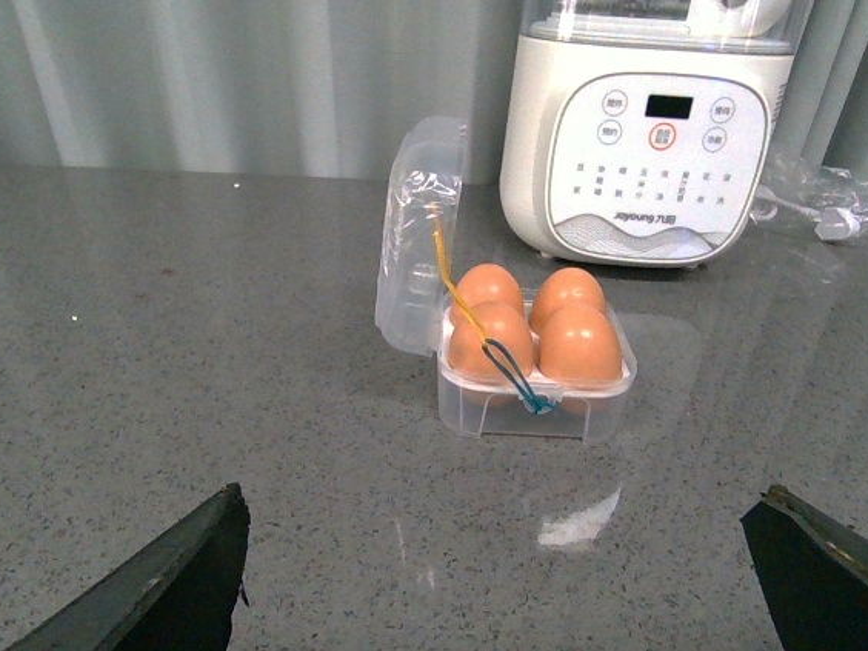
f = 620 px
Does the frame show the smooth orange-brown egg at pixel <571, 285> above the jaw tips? yes
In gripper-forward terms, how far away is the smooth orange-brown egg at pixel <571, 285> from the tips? 237 mm
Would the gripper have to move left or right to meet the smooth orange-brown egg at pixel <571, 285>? right
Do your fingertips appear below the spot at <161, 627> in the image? no
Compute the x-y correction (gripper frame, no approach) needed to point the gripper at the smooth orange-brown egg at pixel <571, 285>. right 62 mm, then down 53 mm
